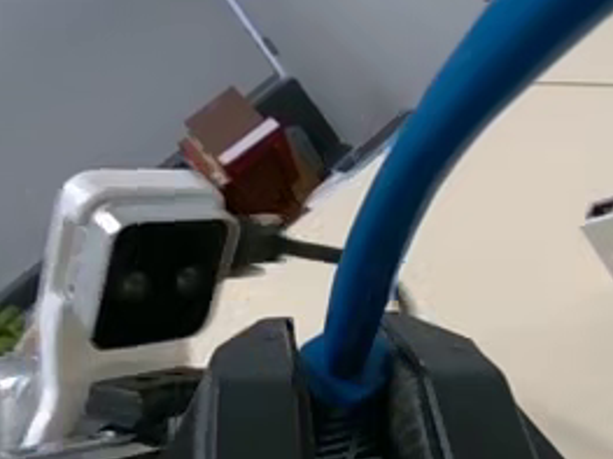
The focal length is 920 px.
<question>Using depth, how far is the point at (509, 64) from the point at (315, 385)? [cm] No need to be exact.</question>
<answer>Roughly 4 centimeters.</answer>
<question>The point at (113, 301) and the point at (315, 385): which of them is farther from the lens?</question>
<answer>The point at (113, 301).</answer>
<question>Estimate the camera's range to the point at (467, 103). [cm] No need to be exact.</question>
<answer>Roughly 7 centimeters.</answer>
<question>depth of the point at (509, 64)
[cm] No need to be exact.</question>
<answer>Roughly 6 centimeters.</answer>
